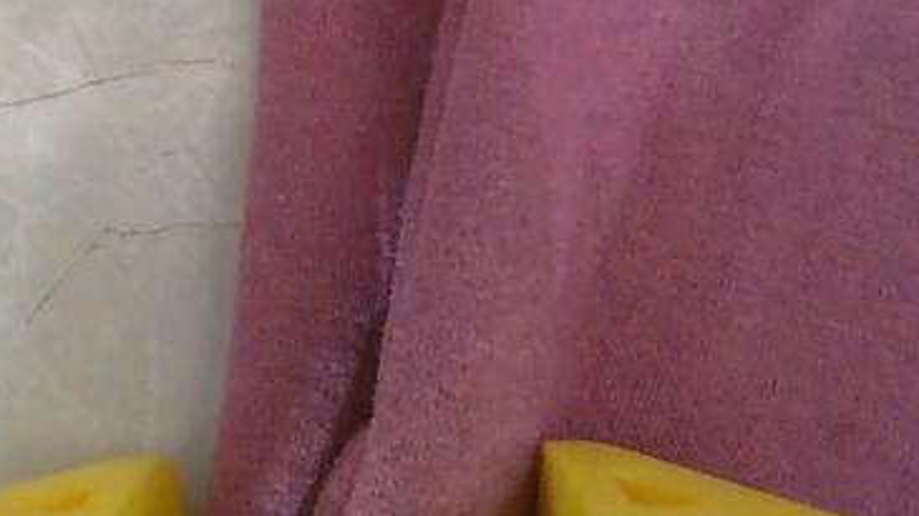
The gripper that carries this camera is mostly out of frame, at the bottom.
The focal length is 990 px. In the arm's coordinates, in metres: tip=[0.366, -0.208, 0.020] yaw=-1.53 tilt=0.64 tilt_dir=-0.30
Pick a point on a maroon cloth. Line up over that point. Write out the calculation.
Maroon cloth: pixel (711, 119)
Going straight down, the gripper lands at: (348, 495)
Gap right in the picture ≈ 0.036 m
Gap up in the picture ≈ 0.036 m
Picture right, in the arm's axes = (cos(yaw), sin(yaw)) = (cos(-1.53), sin(-1.53)) = (0.041, -0.999)
Picture up, in the arm's axes = (-sin(yaw), cos(yaw)) = (0.999, 0.041)
Move = gap right · picture right + gap up · picture up = 0.036 · (0.041, -0.999) + 0.036 · (0.999, 0.041) = (0.037, -0.034) m
New position = tip + move = (0.366, -0.208) + (0.037, -0.034) = (0.403, -0.242) m
Distance to move = √(0.037² + (-0.034)²) = 0.050 m
Lined up already (within 0.02 m)? 0.050 ≥ 0.02, so no
